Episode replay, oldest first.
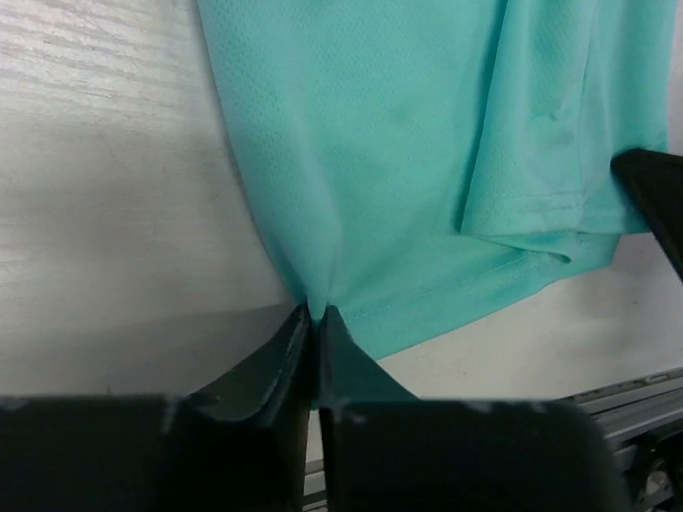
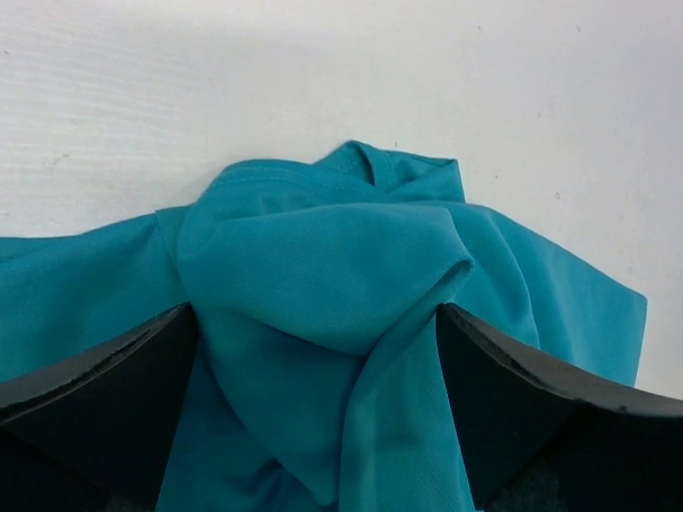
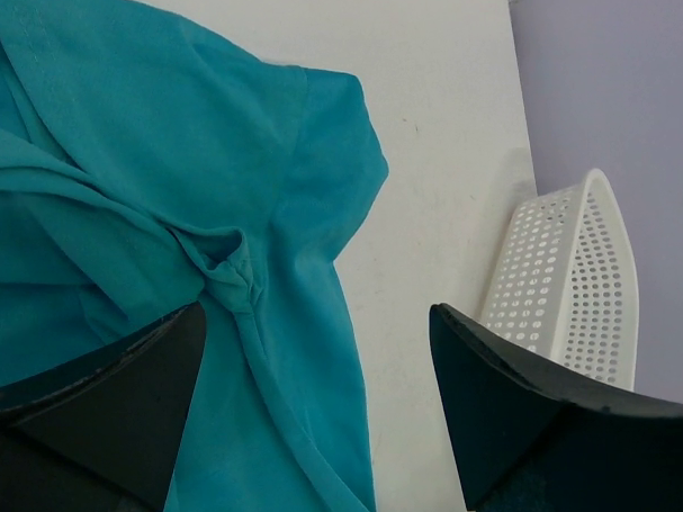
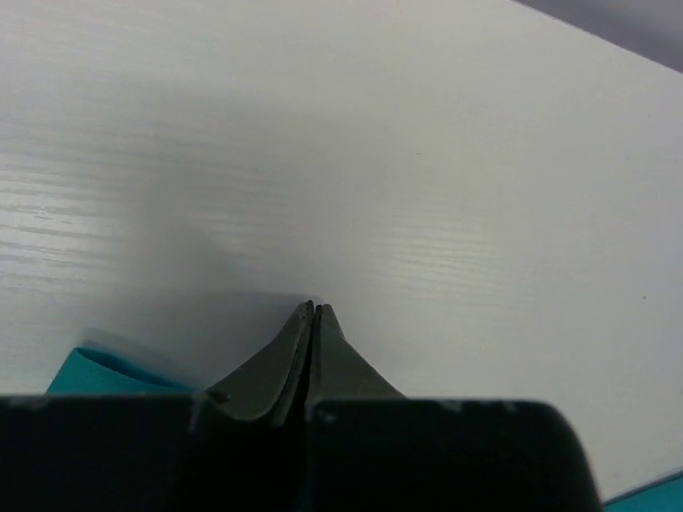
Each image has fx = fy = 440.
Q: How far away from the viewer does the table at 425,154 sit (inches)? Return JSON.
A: {"answer_in": 6.5}
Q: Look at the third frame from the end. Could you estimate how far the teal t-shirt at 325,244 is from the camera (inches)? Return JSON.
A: {"answer_in": 6.0}
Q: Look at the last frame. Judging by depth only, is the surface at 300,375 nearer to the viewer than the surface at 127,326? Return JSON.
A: {"answer": true}
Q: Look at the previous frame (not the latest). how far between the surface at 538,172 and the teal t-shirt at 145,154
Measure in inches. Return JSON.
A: {"answer_in": 22.5}
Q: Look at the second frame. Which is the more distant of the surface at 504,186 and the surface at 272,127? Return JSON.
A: {"answer": "surface at 504,186"}
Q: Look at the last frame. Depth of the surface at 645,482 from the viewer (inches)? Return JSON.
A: {"answer_in": 9.4}
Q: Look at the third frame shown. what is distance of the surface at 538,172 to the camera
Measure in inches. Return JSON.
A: {"answer_in": 24.4}
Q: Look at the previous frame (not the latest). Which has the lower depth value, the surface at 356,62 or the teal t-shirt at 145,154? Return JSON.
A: {"answer": "teal t-shirt at 145,154"}
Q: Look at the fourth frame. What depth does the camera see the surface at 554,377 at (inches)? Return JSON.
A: {"answer_in": 8.0}
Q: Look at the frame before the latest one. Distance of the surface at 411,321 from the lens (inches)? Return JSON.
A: {"answer_in": 14.0}
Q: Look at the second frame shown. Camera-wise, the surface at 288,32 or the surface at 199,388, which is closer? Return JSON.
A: {"answer": "surface at 199,388"}
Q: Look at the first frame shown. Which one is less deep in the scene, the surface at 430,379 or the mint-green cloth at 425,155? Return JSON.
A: {"answer": "mint-green cloth at 425,155"}
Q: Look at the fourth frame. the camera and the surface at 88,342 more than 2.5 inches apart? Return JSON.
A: {"answer": true}
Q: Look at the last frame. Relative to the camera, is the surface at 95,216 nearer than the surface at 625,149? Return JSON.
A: {"answer": true}
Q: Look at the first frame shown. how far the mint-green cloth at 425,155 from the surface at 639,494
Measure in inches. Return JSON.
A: {"answer_in": 13.2}
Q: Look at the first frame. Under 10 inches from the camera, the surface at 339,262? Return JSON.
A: {"answer": true}
